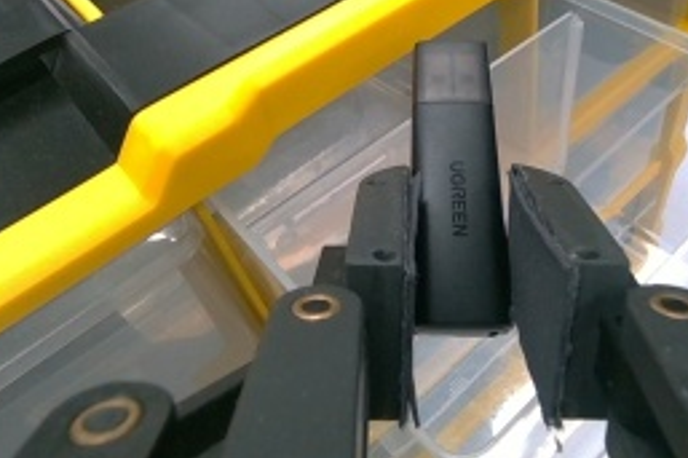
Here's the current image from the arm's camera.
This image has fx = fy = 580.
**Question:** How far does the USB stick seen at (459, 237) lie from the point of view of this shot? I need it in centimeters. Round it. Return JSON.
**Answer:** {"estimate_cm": 9}

